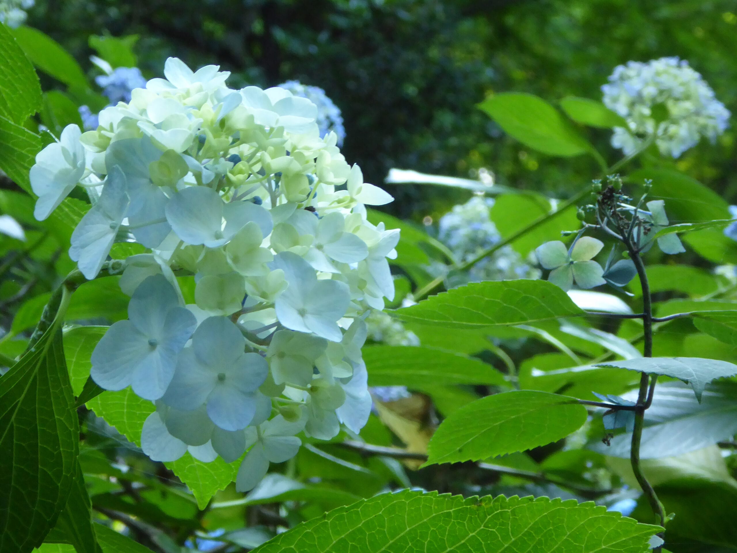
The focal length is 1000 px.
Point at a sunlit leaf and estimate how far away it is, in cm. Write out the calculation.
Location: (504, 426)
Edge pixels: (429, 445), (583, 407)
Size in pixels = sqrt((583 - 429)^2 + (445 - 407)^2) = 159 px
Real size: about 7.1 cm
Depth = focal length * real size / size in pixels = 1000 * 7.1 / 159 = 44.7 cm
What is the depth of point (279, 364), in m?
0.36
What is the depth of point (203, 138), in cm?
38.1
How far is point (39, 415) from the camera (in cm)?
37.3
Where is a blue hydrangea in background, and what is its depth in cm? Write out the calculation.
Location: (477, 239)
Edge pixels: (450, 210), (508, 278)
Size in pixels = sqrt((508 - 450)^2 + (278 - 210)^2) = 89 px
Real size: about 10.3 cm
Depth = focal length * real size / size in pixels = 1000 * 10.3 / 89 = 115.7 cm
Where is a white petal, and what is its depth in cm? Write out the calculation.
Location: (356, 400)
Edge pixels: (352, 430), (361, 361)
Size in pixels = sqrt((361 - 352)^2 + (430 - 361)^2) = 70 px
Real size: about 2.8 cm
Depth = focal length * real size / size in pixels = 1000 * 2.8 / 70 = 40.0 cm
